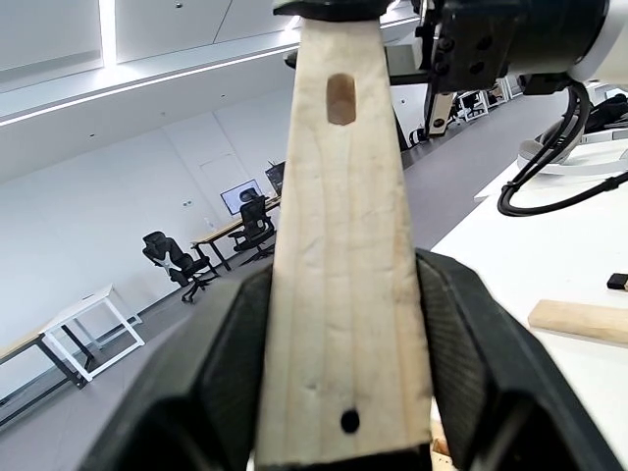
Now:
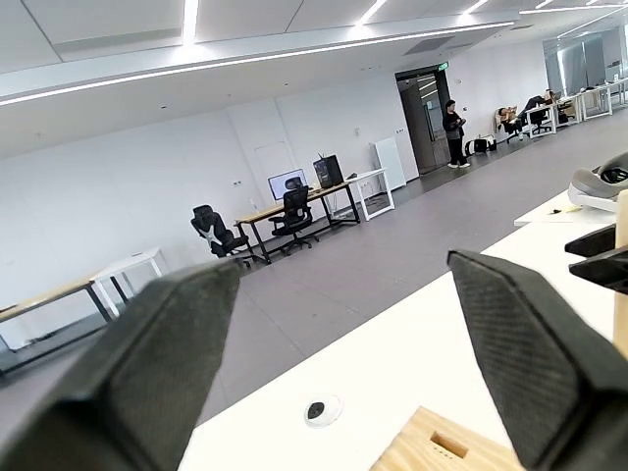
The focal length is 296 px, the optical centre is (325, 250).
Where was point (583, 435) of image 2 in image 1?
on the gripper
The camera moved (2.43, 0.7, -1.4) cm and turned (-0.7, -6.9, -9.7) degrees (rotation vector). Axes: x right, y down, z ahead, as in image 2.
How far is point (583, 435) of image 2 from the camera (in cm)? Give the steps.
Match in image 1: it moves with the camera, so can't triangulate
Depth by eye ≈ 4.9 cm
